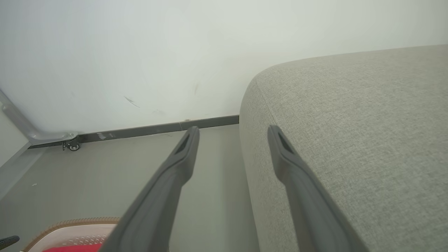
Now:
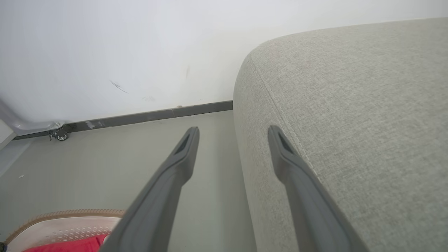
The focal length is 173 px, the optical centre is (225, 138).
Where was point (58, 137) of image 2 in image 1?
[71, 147]
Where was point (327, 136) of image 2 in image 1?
[321, 157]
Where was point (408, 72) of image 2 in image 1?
[389, 104]
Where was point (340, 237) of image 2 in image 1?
on the gripper
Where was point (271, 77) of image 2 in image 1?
[274, 103]
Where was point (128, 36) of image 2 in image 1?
[142, 56]
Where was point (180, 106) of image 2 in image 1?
[187, 120]
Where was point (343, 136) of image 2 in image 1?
[333, 158]
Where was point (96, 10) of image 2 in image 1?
[115, 33]
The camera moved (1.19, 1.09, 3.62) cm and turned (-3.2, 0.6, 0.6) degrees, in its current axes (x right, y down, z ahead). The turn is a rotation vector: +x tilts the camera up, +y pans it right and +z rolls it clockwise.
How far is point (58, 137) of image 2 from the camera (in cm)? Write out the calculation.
Match in image 1: (71, 147)
Lens distortion: too large to triangulate
Depth ≈ 70.3 cm
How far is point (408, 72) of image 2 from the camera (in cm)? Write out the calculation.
Match in image 1: (389, 104)
Lens distortion: too large to triangulate
Depth ≈ 15.4 cm
